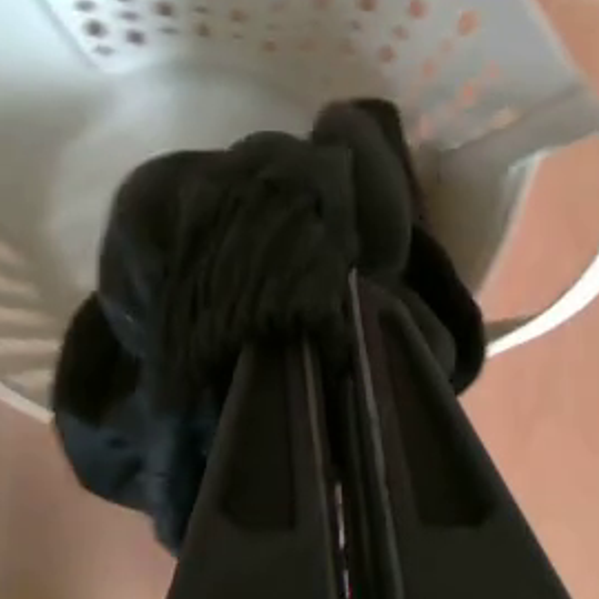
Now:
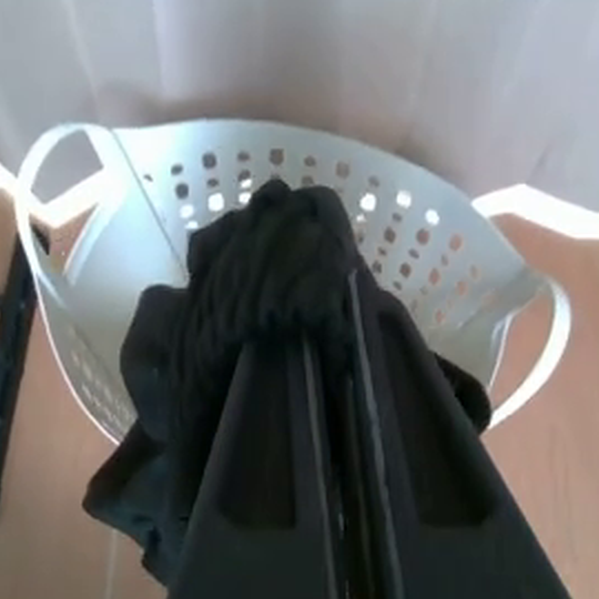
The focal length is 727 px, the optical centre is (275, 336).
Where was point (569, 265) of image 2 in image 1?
[596, 33]
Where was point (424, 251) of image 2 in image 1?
[417, 30]
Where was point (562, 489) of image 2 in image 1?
[551, 331]
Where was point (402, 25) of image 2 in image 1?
out of view
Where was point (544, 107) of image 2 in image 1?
out of view
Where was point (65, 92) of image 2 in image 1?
out of view
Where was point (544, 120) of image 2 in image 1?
out of view
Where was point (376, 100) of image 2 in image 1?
out of view
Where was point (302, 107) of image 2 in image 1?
out of view
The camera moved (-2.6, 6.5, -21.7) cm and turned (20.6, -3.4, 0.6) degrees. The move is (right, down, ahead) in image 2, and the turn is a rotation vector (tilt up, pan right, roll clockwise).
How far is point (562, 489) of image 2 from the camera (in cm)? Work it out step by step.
In image 1: (551, 331)
Lens distortion: small
Corrected for the turn = (551, 331) rotated by (-20.6, 3.4, -0.6) degrees = (624, 604)
Disparity in y = 604 − 489 = 115 px
Pixels from centre = 604 − 336 = 268 px
Depth = (focal length × move down − pixels from centre × move ahead) / disparity = (727 × 6.5 − 268 × (-21.7)) / 115 = (4725.5 − (-5815.6)) / 115 = 10541.1 / 115 = 91.7 cm
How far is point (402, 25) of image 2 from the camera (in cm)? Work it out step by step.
In image 1: out of view, so can't triangulate
Depth ≈ 75.9 cm
